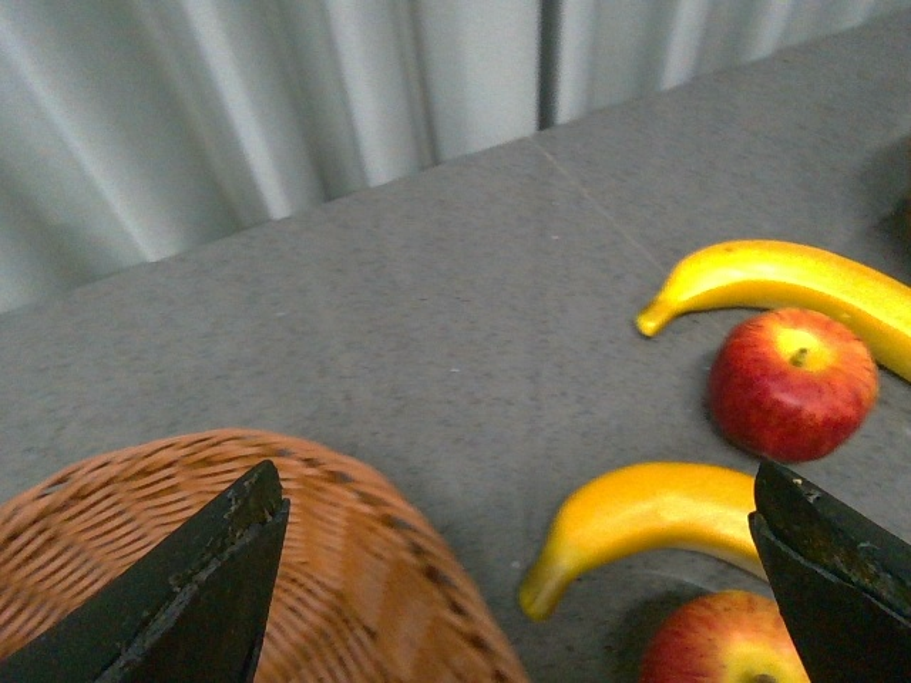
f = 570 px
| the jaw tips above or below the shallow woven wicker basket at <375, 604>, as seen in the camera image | Above. |
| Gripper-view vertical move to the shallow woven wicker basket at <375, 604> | Down. |
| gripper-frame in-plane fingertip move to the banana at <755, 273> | 17 cm right and 6 cm down. |
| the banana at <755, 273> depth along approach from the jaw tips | 23 cm. |
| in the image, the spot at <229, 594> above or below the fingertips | Below. |
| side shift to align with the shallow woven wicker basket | 4 cm left. |
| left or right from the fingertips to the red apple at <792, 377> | Right. |
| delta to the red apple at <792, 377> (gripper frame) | 14 cm right, 6 cm down and 13 cm forward. |
